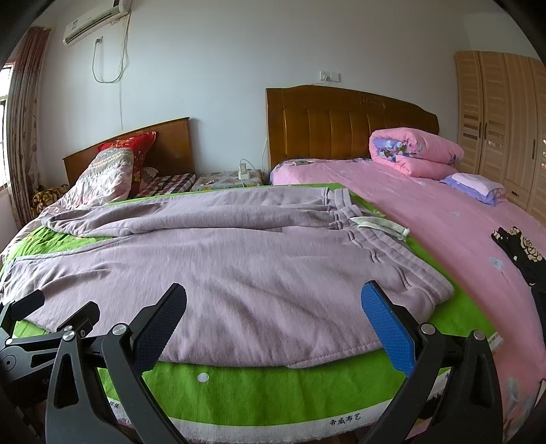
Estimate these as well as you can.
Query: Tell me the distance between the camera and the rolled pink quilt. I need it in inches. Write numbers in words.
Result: forty-one inches
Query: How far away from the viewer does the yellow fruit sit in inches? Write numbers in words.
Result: not in frame
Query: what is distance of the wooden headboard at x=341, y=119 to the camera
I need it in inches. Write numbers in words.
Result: fifty-seven inches
